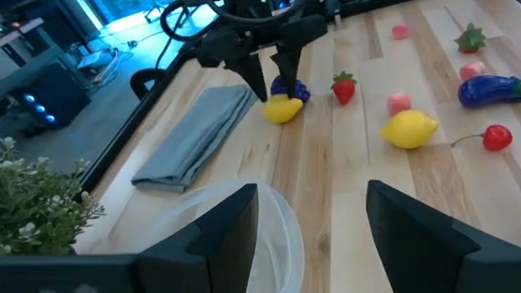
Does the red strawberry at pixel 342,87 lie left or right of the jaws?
right
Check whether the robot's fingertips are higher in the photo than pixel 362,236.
yes
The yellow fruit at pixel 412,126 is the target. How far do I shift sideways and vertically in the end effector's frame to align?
13.2 centimeters right and 4.3 centimeters down
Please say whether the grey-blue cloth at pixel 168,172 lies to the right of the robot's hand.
no
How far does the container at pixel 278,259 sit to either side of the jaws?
1.5 centimeters left
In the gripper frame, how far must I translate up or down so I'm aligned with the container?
15.9 centimeters down
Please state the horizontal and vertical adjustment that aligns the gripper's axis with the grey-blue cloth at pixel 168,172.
17.2 centimeters left and 13.1 centimeters down
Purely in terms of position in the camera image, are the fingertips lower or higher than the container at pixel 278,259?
higher
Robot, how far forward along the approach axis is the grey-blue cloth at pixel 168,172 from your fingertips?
around 29.1 centimeters
